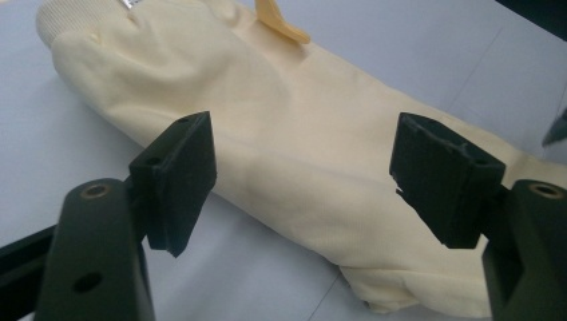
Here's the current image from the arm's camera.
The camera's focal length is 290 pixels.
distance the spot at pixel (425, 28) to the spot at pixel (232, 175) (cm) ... 29.7
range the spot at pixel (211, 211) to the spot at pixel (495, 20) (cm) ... 42.7
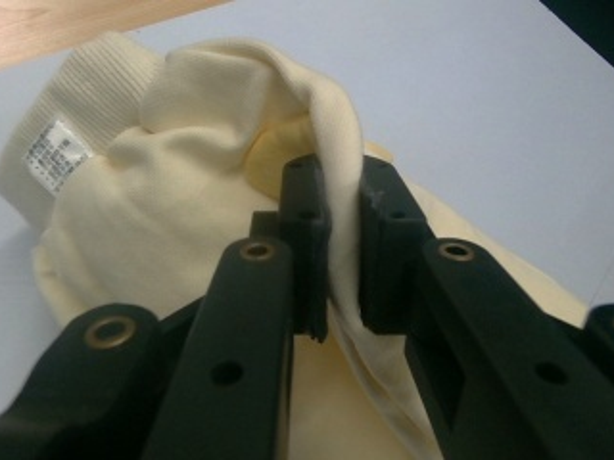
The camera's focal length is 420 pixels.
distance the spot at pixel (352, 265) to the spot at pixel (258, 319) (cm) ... 3.9
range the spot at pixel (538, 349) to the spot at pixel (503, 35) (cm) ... 39.9
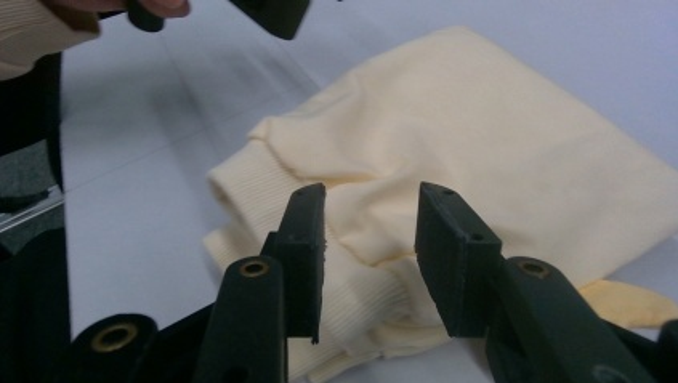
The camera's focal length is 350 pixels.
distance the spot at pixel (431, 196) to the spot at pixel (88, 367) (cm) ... 7.9
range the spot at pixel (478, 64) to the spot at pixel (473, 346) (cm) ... 15.5
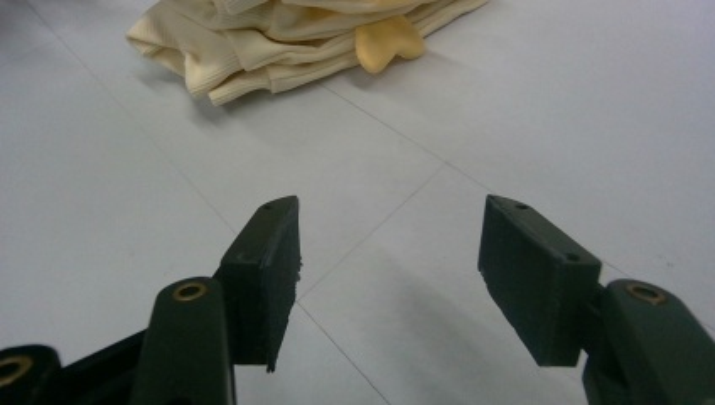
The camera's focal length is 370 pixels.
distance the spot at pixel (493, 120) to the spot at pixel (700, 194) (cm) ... 8.9
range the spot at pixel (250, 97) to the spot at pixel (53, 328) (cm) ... 14.7
